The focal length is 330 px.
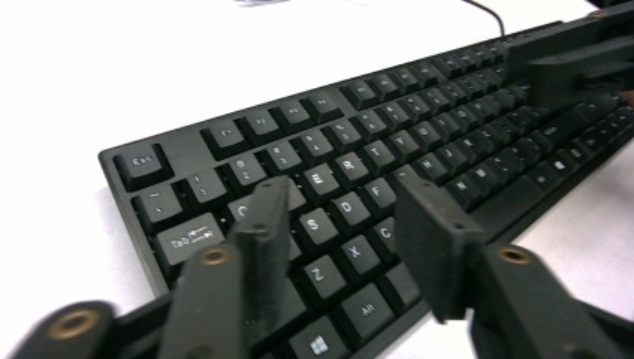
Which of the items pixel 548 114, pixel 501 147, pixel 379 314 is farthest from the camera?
pixel 548 114

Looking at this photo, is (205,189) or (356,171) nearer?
(205,189)

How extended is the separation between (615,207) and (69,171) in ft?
1.092

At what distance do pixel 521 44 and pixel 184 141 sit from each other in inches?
7.57

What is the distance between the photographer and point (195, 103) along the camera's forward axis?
18.7 cm

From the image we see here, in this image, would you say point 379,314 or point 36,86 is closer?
point 379,314

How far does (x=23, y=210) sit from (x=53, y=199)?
0.035ft

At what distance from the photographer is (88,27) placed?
20.0 cm

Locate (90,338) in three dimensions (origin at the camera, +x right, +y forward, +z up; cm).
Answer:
(-3.6, 5.1, -2.5)

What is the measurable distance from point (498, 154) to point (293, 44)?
15.9 cm

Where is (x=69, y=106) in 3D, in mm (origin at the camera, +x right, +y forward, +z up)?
(-128, 166, 38)

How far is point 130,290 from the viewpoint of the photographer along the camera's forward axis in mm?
129

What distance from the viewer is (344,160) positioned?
0.162m

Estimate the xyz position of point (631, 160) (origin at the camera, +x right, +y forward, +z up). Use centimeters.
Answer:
(25.4, 26.1, 1.5)

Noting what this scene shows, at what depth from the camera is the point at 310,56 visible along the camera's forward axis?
0.774 ft

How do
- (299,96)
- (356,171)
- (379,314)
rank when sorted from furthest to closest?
(299,96) → (356,171) → (379,314)

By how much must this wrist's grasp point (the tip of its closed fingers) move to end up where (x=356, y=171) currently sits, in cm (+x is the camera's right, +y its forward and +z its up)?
(1.0, 4.7, 1.2)

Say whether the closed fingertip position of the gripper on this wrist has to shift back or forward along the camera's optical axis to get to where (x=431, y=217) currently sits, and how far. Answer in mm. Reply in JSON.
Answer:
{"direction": "back", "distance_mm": 34}

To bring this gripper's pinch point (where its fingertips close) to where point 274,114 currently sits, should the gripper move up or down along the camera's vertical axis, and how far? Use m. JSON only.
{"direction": "up", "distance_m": 0.042}

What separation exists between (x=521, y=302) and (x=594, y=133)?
249mm

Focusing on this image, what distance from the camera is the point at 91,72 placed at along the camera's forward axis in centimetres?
18.2

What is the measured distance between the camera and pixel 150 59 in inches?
7.78

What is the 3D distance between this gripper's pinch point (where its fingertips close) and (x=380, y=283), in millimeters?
46

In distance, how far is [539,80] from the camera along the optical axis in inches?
6.15

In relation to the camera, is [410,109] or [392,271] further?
[410,109]

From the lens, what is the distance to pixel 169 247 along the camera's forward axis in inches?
4.75

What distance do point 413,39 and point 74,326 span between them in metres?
0.299
